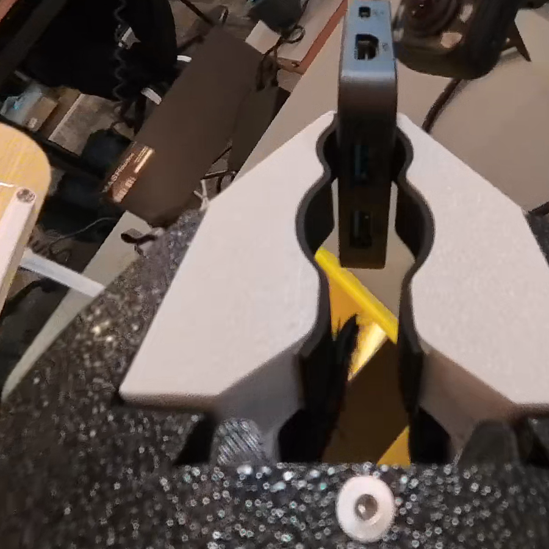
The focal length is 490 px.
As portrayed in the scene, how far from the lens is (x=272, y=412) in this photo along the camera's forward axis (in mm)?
78

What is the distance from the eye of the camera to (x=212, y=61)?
0.59 meters

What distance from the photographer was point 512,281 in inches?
3.03

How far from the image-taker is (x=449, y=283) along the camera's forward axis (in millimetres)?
78

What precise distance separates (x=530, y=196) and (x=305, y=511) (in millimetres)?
292

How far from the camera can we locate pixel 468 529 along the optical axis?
0.171 feet

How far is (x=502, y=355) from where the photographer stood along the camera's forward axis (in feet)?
0.23

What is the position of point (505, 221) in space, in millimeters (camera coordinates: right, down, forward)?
(44, -10, 87)

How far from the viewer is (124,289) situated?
0.09m

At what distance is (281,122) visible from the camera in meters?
0.51

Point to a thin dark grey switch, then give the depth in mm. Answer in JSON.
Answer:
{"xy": [367, 89], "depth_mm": 102}

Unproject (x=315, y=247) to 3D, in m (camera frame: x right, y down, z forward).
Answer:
(0.010, -0.007, 0.108)
